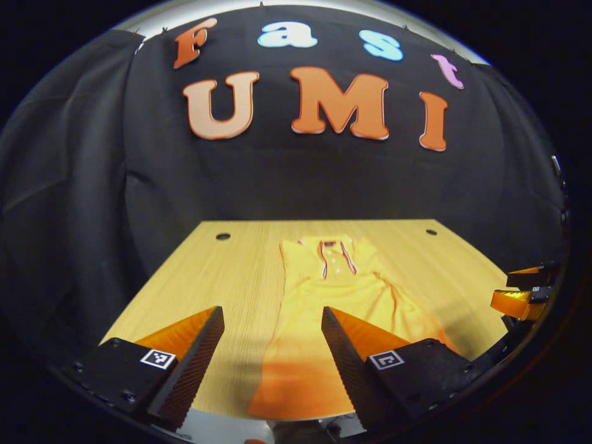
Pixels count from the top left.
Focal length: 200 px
the point at <264, 106> range from camera = 0.590 meters
the shirt at <332, 290> depth (from camera) = 0.394 meters
the point at <390, 342> z-depth = 0.082 meters
true distance the point at <390, 342> to the point at <163, 142> = 0.865 meters
the point at <145, 219> depth beyond the point at <420, 336> = 0.390 meters
the point at <155, 298> depth value = 0.314 meters
camera range to the point at <428, 235> = 0.637 meters
